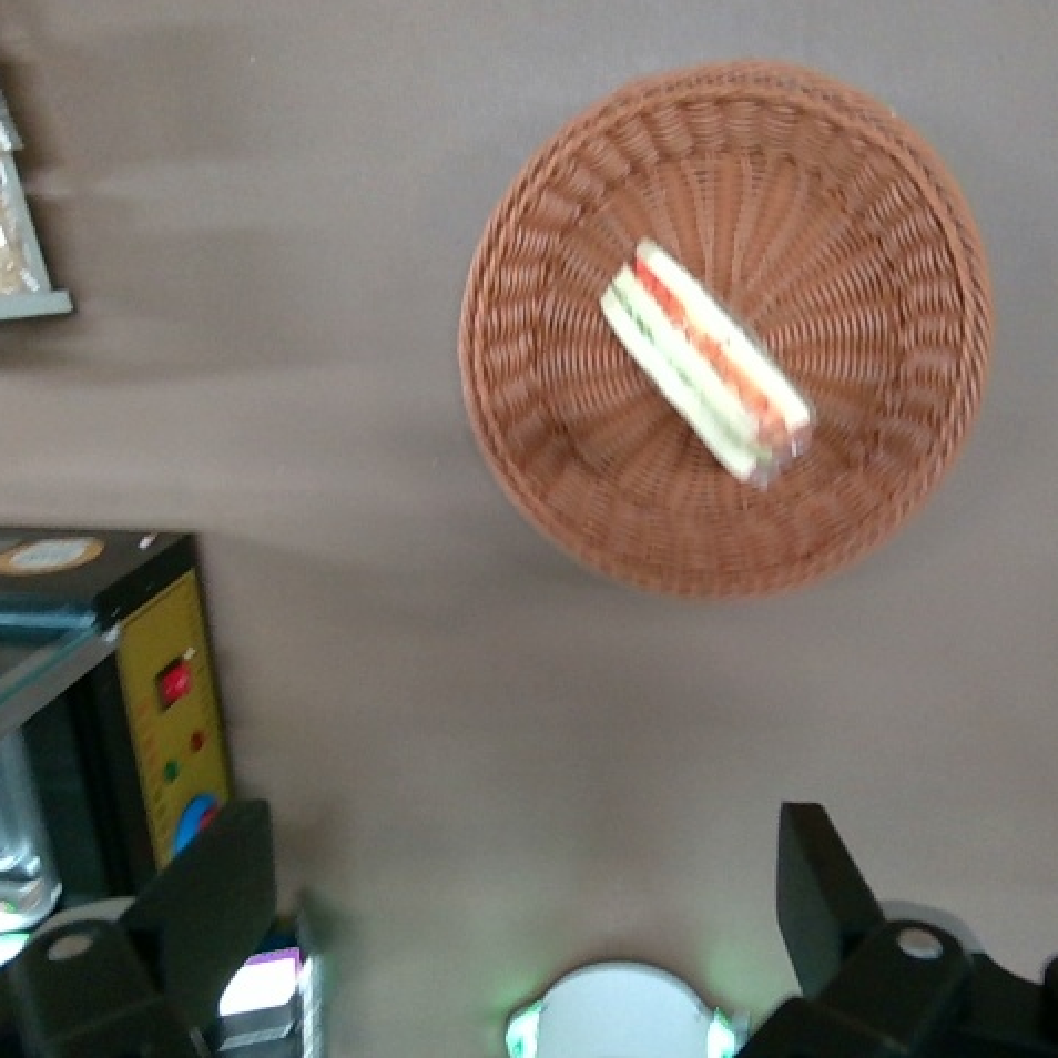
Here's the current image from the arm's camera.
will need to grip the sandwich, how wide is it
The sandwich: about 0.053 metres.

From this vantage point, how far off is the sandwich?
Its depth is about 0.441 metres.

